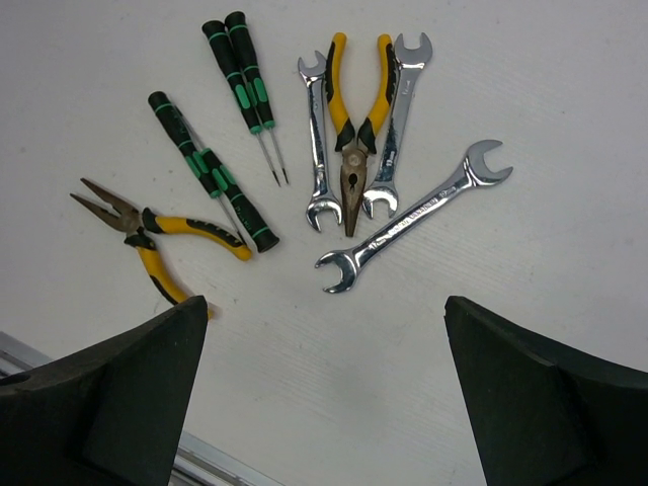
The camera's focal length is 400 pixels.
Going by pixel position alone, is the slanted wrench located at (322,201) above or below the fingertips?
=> above
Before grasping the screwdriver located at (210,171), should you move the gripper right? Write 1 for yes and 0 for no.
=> 0
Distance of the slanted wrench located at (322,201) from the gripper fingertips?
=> 18cm
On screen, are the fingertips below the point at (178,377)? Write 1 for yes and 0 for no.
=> 0
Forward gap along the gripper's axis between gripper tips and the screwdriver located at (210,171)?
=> 18cm
